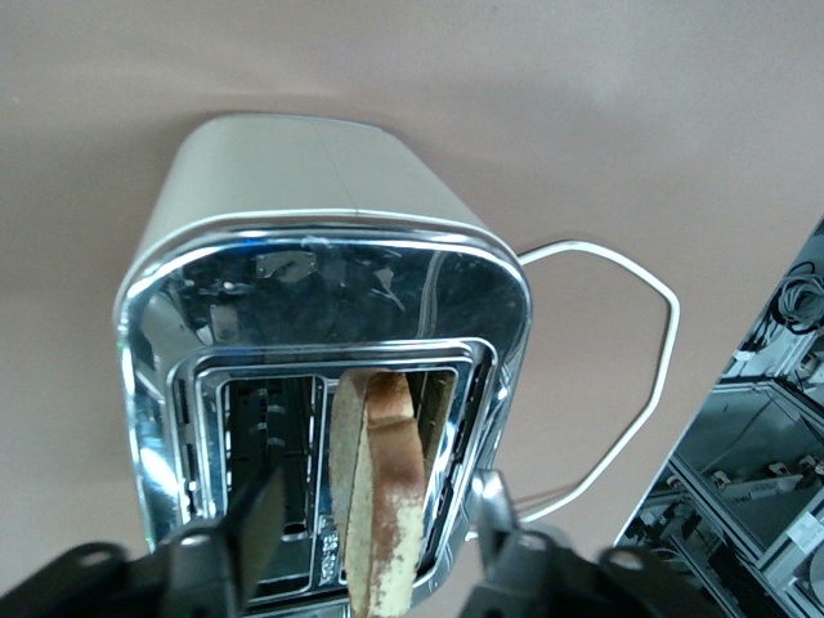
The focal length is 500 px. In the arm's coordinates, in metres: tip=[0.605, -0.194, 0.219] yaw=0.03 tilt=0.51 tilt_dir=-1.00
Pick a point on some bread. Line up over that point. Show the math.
Bread: pixel (376, 457)
Going straight down, the gripper lands at: (370, 451)
Gap right in the image ≈ 0.002 m
Gap up in the image ≈ -0.002 m
Image right, in the arm's axes = (cos(yaw), sin(yaw)) = (cos(0.03), sin(0.03)) = (1.000, 0.030)
Image up, in the arm's axes = (-sin(yaw), cos(yaw)) = (-0.030, 1.000)
Move = gap right × image right + gap up × image up = 0.002 × (1.000, 0.030) + (-0.002) × (-0.030, 1.000) = (0.002, -0.002) m
New position = tip + move = (0.605, -0.194) + (0.002, -0.002) = (0.607, -0.196) m
Length of the move = √(0.002² + (-0.002)²) = 0.003 m
Lined up before moving (within 0.02 m)? 0.003 < 0.02, so yes
